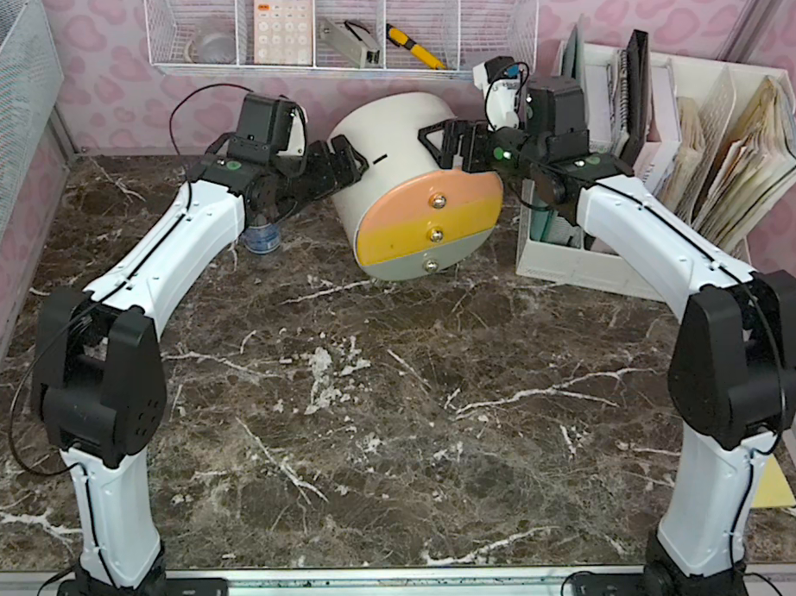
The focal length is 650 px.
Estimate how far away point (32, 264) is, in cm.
113.0
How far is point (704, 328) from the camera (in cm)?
50.6
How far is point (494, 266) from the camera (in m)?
1.06
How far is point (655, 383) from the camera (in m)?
0.93
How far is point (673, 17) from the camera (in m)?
1.07
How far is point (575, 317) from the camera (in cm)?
99.9
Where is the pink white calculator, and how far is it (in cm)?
(281, 9), 96.6 cm
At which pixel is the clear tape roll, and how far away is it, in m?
(219, 47), 0.998 m
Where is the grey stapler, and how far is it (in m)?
(347, 37), 1.022 m
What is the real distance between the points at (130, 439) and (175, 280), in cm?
13.2
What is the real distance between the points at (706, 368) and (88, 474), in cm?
51.9
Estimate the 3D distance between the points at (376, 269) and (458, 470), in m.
0.29
